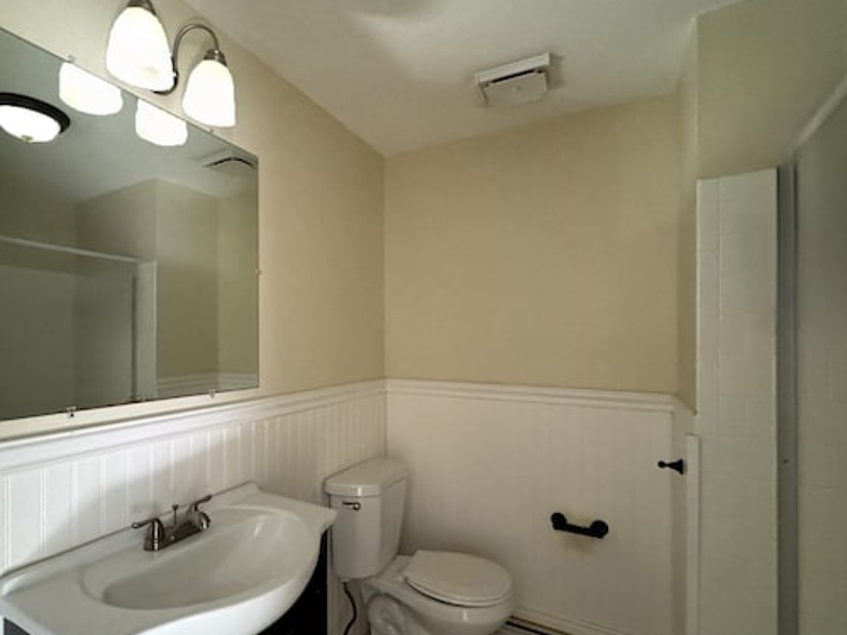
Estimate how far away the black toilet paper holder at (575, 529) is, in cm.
158.7
